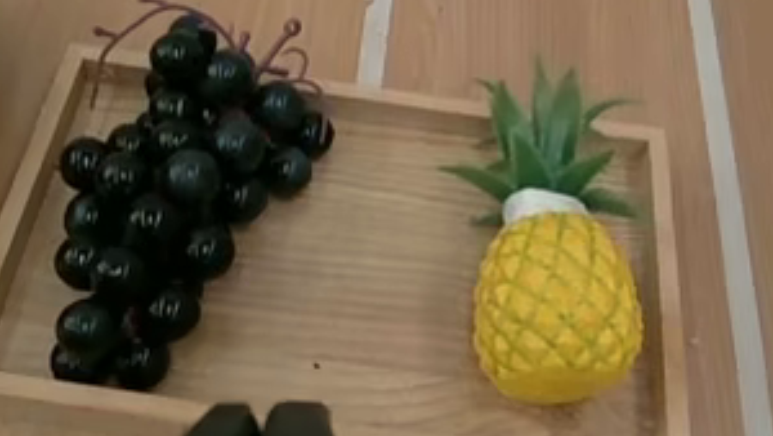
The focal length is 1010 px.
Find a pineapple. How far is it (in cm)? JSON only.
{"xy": [555, 308], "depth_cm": 33.1}
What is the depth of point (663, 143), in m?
0.428
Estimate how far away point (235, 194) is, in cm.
38.4
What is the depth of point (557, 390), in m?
0.341
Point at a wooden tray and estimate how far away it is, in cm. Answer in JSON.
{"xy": [341, 308], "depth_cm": 38.7}
